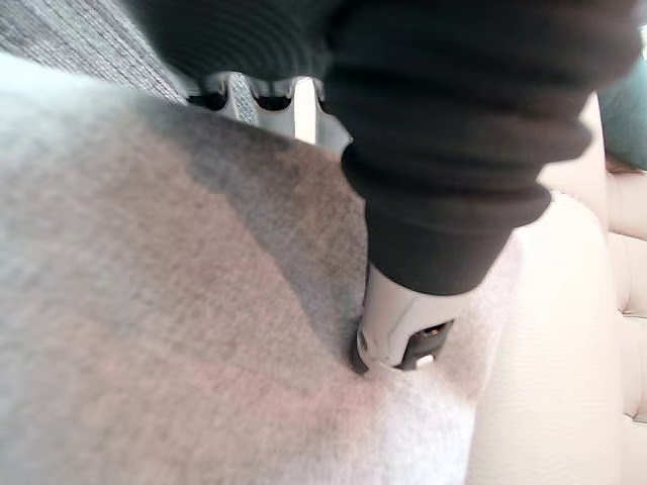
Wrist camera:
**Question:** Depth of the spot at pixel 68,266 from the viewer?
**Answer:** 79 millimeters.

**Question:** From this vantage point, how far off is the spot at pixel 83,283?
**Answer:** 80 millimeters.

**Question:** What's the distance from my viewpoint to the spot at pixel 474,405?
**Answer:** 138 millimeters.

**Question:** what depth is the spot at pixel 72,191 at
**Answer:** 81 millimeters.

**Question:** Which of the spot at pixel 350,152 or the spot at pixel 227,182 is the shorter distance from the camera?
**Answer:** The spot at pixel 350,152.

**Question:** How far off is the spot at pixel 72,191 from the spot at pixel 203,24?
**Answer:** 55 millimeters.

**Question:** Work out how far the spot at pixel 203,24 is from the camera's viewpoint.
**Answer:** 61 millimeters.

